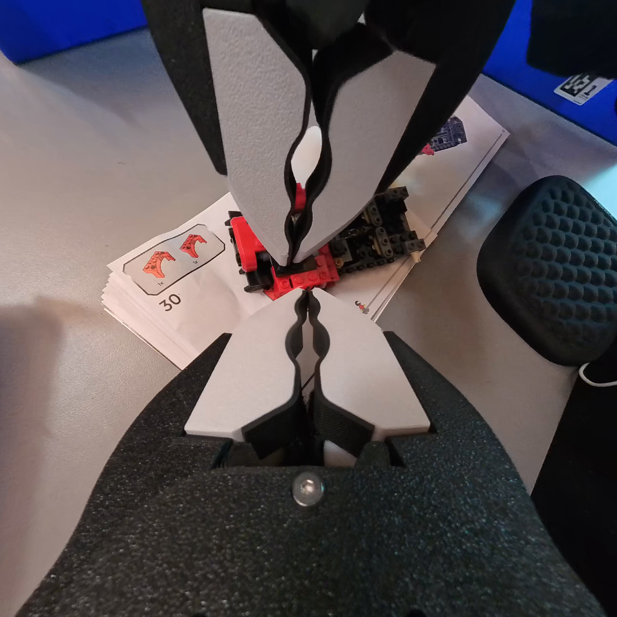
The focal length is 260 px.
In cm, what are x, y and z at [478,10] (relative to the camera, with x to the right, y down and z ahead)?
(4.2, -7.5, 6.5)

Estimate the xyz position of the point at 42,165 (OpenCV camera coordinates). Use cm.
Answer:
(-15.3, -8.2, 14.9)

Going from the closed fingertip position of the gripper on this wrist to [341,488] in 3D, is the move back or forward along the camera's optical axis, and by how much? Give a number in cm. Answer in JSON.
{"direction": "back", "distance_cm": 9.5}

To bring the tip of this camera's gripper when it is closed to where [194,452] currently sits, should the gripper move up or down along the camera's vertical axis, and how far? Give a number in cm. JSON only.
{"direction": "down", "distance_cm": 4.2}

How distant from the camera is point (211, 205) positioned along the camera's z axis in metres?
0.169

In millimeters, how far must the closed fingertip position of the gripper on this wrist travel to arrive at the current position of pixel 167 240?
90

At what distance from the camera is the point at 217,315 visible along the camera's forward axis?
5.90 inches

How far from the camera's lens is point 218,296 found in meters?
0.153

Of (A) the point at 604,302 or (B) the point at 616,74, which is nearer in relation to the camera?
(B) the point at 616,74

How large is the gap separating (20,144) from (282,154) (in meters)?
0.174

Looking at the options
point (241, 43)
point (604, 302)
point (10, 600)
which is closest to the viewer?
point (241, 43)

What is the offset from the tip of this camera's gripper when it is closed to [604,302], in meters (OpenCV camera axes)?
(0.242, 0.004, 0.067)

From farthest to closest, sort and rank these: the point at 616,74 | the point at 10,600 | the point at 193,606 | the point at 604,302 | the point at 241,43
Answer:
the point at 604,302, the point at 616,74, the point at 10,600, the point at 241,43, the point at 193,606

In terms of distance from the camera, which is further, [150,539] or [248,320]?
[248,320]

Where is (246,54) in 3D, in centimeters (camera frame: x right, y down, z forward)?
(-1.6, -6.6, 6.8)

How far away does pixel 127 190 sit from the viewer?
158 mm

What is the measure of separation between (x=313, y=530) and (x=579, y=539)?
206mm

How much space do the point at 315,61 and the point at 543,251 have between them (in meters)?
0.230

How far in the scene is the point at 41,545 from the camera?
108mm

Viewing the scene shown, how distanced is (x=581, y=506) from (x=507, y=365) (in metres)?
0.087

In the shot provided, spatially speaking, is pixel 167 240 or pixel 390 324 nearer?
pixel 167 240

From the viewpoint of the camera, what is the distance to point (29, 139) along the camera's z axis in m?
0.151

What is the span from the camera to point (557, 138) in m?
0.301

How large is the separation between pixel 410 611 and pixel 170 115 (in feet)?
0.830

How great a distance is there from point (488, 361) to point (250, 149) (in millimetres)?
207

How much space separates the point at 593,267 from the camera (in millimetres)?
222

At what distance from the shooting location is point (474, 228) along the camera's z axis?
0.226m
